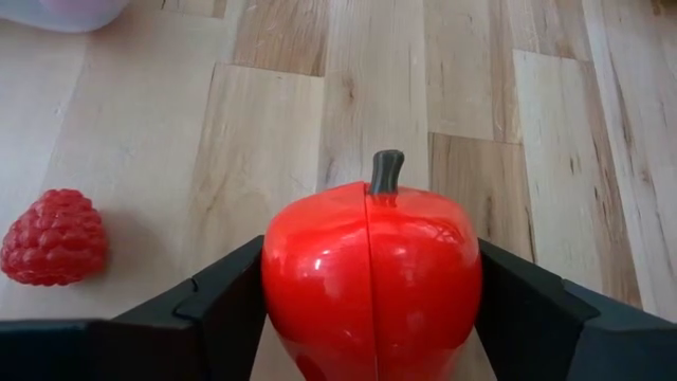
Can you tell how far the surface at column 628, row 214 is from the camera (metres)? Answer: Around 0.144 metres.
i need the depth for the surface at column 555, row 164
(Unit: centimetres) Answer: Approximately 14.5 centimetres.
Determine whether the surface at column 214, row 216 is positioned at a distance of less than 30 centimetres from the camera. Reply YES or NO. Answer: YES.
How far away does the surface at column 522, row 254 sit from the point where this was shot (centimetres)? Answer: 13.1 centimetres or so.
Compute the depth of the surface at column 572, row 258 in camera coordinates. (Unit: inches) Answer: About 5.3 inches.
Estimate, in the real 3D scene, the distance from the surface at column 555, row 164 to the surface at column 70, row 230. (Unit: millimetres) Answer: 176 millimetres or so.
